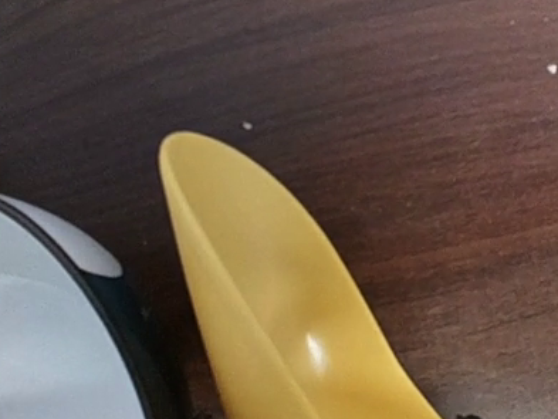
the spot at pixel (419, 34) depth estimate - 0.15 m
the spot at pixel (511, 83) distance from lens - 0.15 m
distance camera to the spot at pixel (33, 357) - 0.15 m
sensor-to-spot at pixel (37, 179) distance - 0.16 m
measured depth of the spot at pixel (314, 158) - 0.15 m
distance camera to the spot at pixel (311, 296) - 0.13 m
